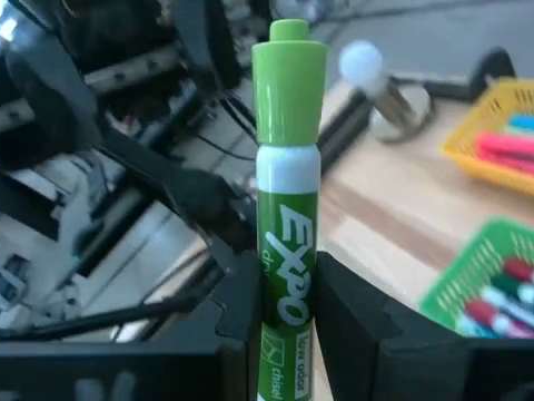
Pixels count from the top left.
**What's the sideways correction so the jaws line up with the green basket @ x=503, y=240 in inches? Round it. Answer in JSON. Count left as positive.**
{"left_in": -9}

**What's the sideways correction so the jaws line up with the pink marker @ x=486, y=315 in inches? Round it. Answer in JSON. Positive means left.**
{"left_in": -8}

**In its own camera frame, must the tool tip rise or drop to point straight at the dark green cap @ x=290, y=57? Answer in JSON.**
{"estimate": "up"}

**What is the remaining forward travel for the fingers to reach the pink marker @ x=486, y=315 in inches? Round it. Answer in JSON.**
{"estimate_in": 6}

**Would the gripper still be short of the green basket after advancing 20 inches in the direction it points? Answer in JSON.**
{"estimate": false}

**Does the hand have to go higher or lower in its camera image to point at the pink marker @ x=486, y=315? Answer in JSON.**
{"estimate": "down"}

